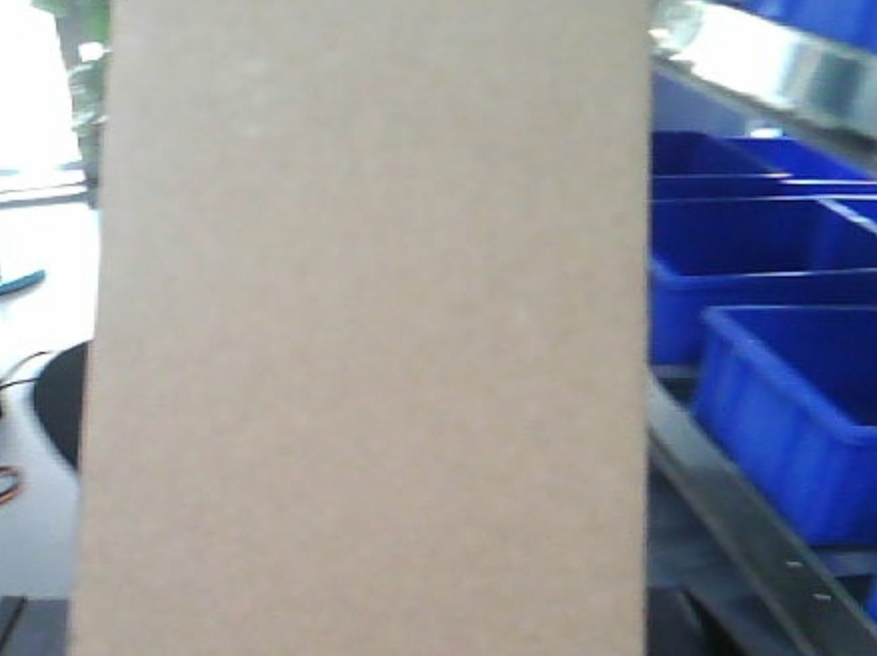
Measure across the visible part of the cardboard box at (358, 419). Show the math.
True size ≈ 4.6 cm
Opposite edges: (87, 417), (643, 422)
Size in the image = √((643 − 87)² + (422 − 417)²) = 556 px
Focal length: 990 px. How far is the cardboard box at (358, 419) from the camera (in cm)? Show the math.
Depth = focal length × true size ÷ size in the image = 990 × 4.6 ÷ 556 = 8.2 cm
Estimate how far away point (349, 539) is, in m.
0.080
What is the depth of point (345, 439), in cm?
8.1
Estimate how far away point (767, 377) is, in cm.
101.2
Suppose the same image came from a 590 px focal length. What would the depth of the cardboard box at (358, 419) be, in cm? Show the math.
Depth = focal length × true size ÷ size in the image = 590 × 4.6 ÷ 556 = 4.9 cm
